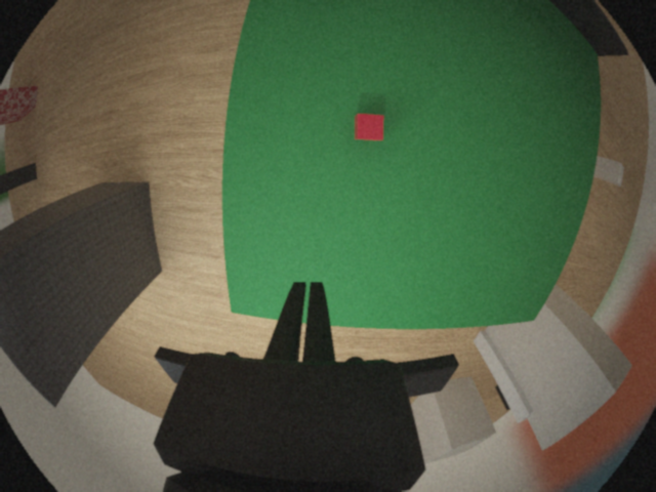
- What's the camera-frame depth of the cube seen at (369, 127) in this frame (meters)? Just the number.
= 0.28
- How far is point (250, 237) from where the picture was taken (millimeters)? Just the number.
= 384
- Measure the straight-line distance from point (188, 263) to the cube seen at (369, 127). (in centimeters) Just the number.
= 122
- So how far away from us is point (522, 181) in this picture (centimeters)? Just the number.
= 34
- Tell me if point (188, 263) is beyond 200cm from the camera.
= no
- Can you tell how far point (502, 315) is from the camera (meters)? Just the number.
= 0.50
